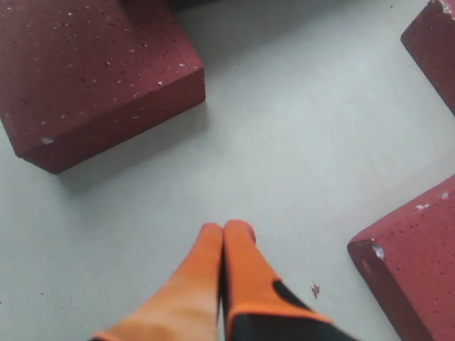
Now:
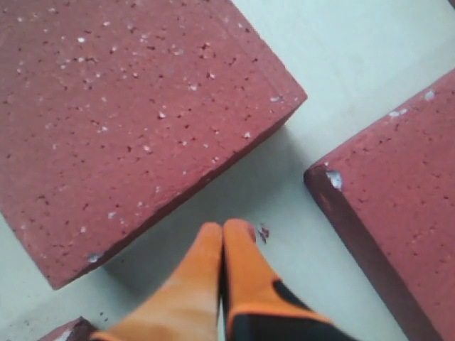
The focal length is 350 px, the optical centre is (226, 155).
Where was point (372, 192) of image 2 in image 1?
[405, 263]
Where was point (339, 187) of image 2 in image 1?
[382, 257]
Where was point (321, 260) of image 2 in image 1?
[360, 316]
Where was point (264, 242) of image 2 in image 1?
[315, 297]
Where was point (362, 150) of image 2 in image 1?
[398, 232]
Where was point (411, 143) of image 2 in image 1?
[433, 229]
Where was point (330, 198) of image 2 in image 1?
[372, 265]
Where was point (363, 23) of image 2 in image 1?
[391, 132]
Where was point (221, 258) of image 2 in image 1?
on the gripper
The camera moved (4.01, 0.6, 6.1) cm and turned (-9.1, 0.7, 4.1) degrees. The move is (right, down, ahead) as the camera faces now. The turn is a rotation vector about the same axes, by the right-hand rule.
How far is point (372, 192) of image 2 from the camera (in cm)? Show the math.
In image 1: (405, 263)
Lens distortion: small
Without the rotation = (405, 263) rotated by (9.1, -0.7, -4.1) degrees = (399, 192)
Disparity in x = 399 - 372 = 27 px
Pixels from centre = 399 - 226 = 173 px
Depth = (focal length * move right - pixels from centre * move ahead) / disparity = (350 * 4.01 - 173 * 6.1) / 27 = (1403.5 - 1055.3) / 27 = 348.2 / 27 = 12.9 cm
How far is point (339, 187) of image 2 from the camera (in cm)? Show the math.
In image 1: (382, 257)
Lens distortion: small
Without the rotation = (382, 257) rotated by (9.1, -0.7, -4.1) degrees = (377, 188)
Disparity in x = 377 - 339 = 38 px
Pixels from centre = 377 - 226 = 151 px
Depth = (focal length * move right - pixels from centre * move ahead) / disparity = (350 * 4.01 - 151 * 6.1) / 38 = (1403.5 - 921.1) / 38 = 482.4 / 38 = 12.7 cm
